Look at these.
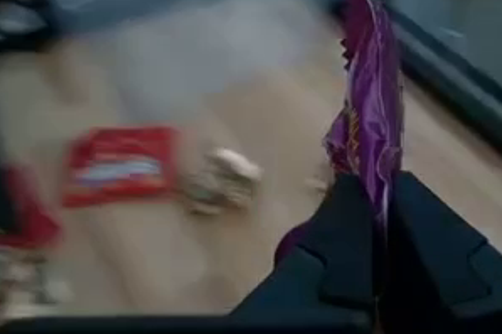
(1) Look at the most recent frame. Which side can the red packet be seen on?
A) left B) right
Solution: A
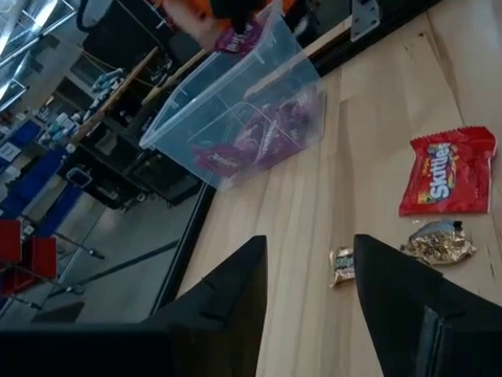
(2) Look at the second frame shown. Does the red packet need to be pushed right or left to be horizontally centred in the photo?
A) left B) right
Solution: A
